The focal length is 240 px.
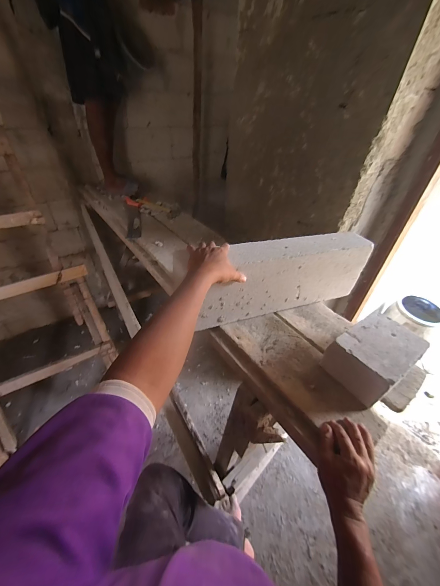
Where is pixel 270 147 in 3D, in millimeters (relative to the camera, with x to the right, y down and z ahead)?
(207, -595, 987)

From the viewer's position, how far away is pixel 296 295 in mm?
716

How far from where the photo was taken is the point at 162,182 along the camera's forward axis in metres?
1.83

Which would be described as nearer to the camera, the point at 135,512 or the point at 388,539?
the point at 135,512

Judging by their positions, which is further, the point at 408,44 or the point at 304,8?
the point at 304,8

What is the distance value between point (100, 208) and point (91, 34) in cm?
64.3

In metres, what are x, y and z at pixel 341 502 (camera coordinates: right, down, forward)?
(0.193, 0.335, 0.385)

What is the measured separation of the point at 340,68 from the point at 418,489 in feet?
5.84

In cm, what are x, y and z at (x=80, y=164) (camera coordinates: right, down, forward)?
(-82.5, -76.2, 143.1)

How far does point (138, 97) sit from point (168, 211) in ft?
2.62

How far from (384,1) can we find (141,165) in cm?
147.3

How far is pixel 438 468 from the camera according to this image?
4.087ft

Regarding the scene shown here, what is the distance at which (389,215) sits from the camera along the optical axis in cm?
97.1

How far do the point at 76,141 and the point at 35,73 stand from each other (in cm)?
29.3

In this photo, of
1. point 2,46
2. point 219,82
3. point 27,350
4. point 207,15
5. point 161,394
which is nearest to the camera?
point 161,394

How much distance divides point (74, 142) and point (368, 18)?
140.7 cm

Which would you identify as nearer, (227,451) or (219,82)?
(227,451)

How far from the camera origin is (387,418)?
151.2 centimetres

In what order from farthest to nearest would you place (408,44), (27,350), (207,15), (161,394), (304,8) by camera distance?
(27,350) → (207,15) → (304,8) → (408,44) → (161,394)

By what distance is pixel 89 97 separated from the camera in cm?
107.7

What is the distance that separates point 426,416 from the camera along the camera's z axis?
154.3 cm

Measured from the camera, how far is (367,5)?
60.6cm

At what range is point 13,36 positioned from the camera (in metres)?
1.00
